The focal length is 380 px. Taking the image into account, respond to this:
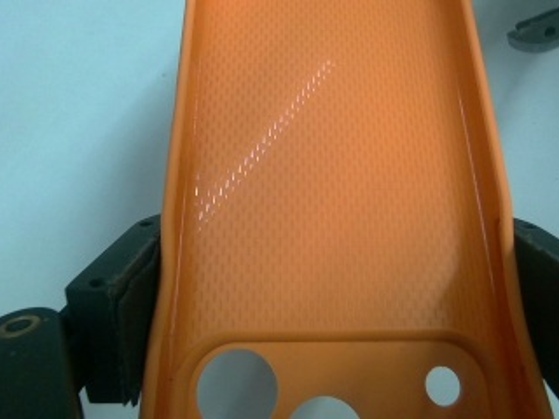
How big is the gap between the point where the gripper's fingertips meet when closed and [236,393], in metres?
0.08

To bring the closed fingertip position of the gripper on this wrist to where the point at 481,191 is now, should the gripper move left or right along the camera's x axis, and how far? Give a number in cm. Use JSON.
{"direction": "right", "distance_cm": 3.2}

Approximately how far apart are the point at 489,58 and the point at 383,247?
15.4cm

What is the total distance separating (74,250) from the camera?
0.15 metres

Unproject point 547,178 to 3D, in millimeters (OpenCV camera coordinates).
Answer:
(123, -14, 167)

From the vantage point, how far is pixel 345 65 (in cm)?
9.8

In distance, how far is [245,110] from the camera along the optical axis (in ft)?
0.31

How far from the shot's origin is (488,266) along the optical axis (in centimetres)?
8.2

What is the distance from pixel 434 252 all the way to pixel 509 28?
169mm

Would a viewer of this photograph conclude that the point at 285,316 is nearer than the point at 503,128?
Yes

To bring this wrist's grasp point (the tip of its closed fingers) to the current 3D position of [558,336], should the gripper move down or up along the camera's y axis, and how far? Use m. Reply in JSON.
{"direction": "down", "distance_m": 0.017}

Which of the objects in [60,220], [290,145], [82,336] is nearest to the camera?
[82,336]

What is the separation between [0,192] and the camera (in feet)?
0.53

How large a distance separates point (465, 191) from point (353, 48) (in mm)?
47

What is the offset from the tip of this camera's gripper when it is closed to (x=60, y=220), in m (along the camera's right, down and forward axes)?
(-0.105, -0.002, 0.046)

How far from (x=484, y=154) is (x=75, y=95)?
0.552 feet

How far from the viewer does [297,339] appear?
7.6cm

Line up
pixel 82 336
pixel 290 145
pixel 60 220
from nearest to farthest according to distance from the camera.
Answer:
pixel 82 336 < pixel 290 145 < pixel 60 220

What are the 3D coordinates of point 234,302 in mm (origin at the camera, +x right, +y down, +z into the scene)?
(-9, 20, 80)

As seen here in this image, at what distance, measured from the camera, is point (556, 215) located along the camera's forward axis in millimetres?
162

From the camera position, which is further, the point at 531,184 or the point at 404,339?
the point at 531,184

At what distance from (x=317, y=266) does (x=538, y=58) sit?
0.18 m

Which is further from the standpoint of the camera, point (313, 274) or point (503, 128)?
point (503, 128)

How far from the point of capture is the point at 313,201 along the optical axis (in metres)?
0.09

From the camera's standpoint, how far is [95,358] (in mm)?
67

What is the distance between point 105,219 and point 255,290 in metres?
0.10

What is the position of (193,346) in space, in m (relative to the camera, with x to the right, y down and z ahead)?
(-0.017, 0.028, 0.077)
